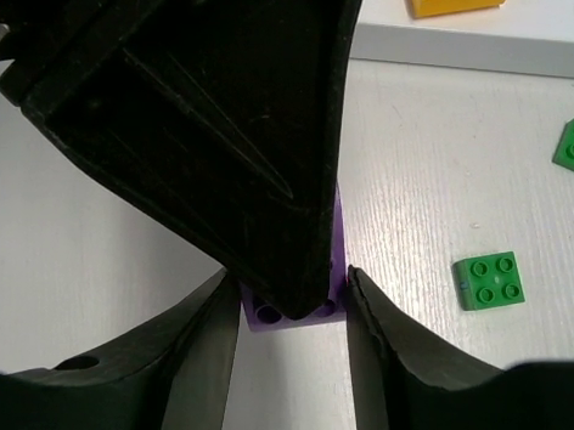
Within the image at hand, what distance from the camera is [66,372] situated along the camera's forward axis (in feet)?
0.23

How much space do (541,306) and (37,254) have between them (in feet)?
1.07

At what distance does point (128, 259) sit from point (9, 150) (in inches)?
4.54

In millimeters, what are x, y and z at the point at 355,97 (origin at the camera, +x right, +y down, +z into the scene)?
(48, -81, 329)

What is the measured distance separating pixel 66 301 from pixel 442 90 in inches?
11.28

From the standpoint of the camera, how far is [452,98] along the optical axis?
1.067 ft

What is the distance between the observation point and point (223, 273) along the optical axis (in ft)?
0.45

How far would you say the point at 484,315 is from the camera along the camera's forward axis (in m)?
0.29

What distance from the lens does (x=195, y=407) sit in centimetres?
9.1

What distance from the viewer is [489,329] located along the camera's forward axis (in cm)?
29.1

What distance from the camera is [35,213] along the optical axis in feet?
1.06

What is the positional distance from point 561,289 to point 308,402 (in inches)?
6.94

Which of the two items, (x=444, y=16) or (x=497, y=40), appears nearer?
(x=497, y=40)

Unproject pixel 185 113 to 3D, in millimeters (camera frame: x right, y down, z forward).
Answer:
(-20, -20, 95)

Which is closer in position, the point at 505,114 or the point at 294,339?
the point at 294,339

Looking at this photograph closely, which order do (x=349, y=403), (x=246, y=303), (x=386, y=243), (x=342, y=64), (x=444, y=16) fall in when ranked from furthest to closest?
1. (x=444, y=16)
2. (x=386, y=243)
3. (x=349, y=403)
4. (x=246, y=303)
5. (x=342, y=64)

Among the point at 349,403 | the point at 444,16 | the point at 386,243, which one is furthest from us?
the point at 444,16

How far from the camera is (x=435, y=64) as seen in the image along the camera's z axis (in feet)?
1.08

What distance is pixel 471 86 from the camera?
32.7cm

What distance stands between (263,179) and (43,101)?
0.04 meters

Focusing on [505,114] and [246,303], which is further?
[505,114]

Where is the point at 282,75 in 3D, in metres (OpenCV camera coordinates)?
(-0.001, -0.029, 0.099)

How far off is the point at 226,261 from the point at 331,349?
196 millimetres
